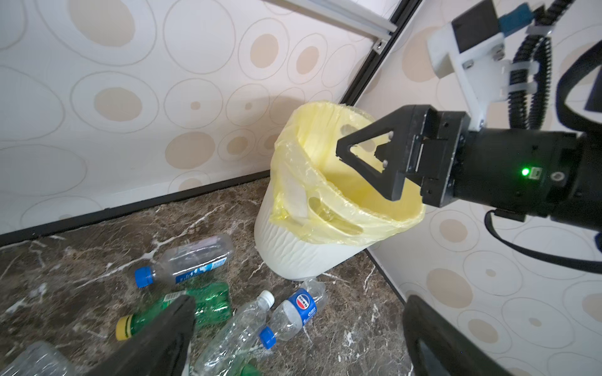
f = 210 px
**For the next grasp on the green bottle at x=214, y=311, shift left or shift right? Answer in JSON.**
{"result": "left"}

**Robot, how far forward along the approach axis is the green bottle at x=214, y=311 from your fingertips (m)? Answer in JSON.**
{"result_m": 0.165}

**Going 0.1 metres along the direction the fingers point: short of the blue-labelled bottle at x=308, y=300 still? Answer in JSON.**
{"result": true}

